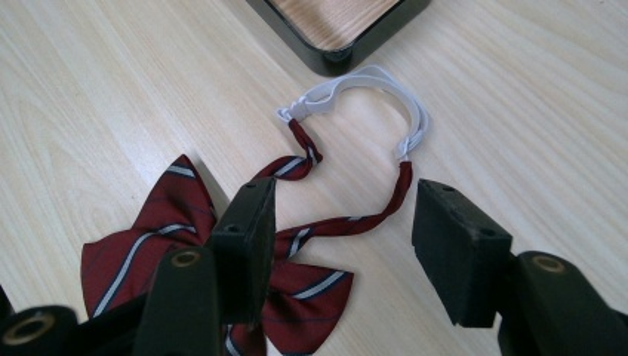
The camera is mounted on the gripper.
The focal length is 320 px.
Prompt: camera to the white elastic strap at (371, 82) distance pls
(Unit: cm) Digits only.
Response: 19.1

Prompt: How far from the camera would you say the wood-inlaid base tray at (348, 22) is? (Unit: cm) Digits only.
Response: 19.4

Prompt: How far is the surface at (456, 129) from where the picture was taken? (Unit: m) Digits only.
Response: 0.188

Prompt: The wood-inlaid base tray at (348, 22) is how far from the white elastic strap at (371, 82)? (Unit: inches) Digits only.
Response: 1.5

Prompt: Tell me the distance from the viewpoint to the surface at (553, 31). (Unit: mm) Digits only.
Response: 191

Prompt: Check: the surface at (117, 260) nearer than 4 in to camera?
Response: No

